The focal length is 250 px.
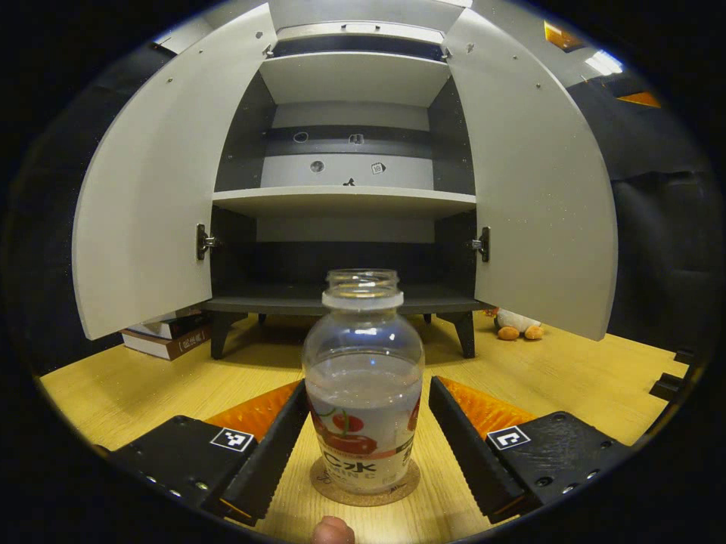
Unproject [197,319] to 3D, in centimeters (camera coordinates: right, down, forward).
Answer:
(-36.5, 11.4, 43.6)

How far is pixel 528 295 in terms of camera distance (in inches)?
9.88

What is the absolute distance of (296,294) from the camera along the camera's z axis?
0.457 m

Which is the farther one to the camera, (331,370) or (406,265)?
(406,265)

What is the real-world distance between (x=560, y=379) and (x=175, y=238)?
2.045 feet

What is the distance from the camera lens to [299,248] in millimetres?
596

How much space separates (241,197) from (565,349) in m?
0.697

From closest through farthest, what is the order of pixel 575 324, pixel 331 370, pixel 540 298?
pixel 331 370
pixel 575 324
pixel 540 298

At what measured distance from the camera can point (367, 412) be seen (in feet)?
0.309

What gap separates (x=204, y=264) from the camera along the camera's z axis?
32.6 centimetres

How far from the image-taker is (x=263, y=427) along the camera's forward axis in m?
0.082

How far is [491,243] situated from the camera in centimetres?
33.9

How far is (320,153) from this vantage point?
59.1 centimetres

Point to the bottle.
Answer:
(363, 378)

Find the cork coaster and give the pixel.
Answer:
[367, 500]

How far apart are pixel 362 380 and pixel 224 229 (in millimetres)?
413

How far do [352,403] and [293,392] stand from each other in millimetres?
44

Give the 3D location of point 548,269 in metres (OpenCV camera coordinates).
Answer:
(0.206, -0.005, 0.216)

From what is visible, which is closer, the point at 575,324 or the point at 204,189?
the point at 575,324
